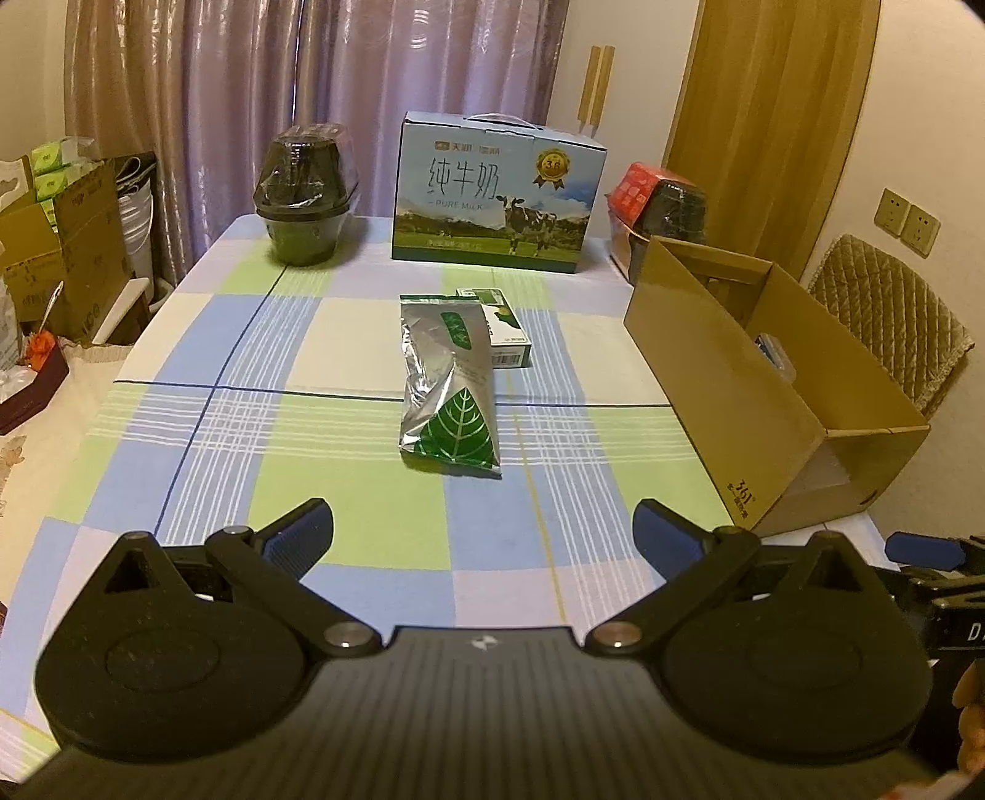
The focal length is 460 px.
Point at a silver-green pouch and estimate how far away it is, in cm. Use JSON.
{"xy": [449, 409], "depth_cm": 36.1}
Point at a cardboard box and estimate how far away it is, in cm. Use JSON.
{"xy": [798, 454], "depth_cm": 27.8}
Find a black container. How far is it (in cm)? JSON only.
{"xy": [309, 179], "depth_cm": 48.4}
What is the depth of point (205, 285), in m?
0.506
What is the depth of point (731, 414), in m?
0.361
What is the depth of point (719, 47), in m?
0.568
